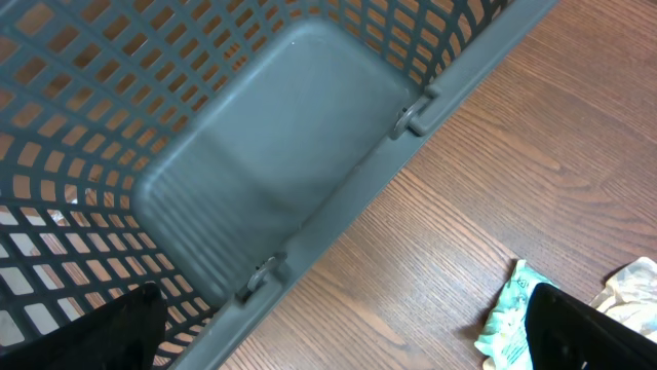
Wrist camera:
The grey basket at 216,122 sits 15.9 inches from the gripper's fingertips.
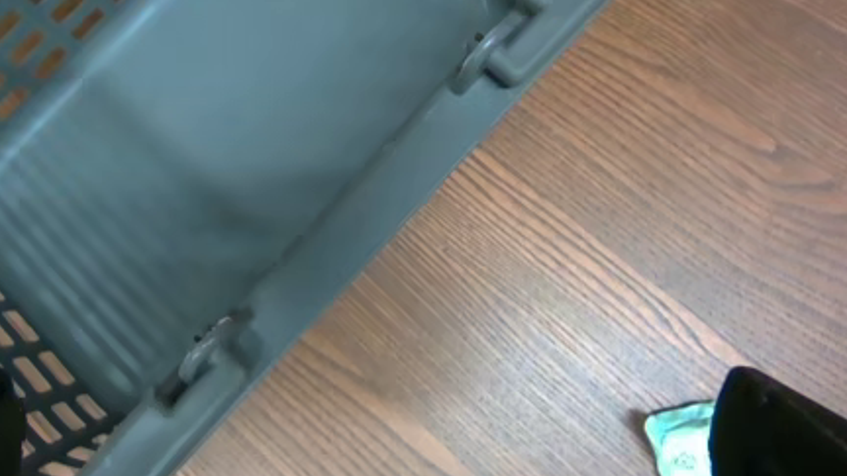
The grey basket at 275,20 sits 15.0 inches from the gripper's fingertips.
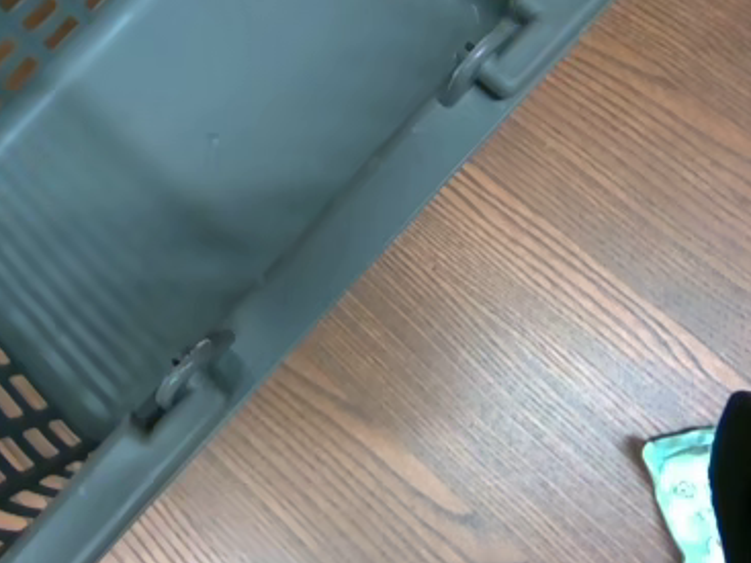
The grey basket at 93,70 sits 15.9 inches from the gripper's fingertips.
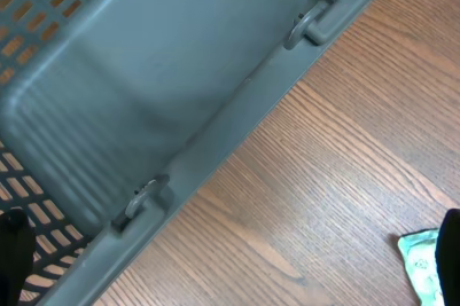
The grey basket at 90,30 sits 15.9 inches from the gripper's fingertips.
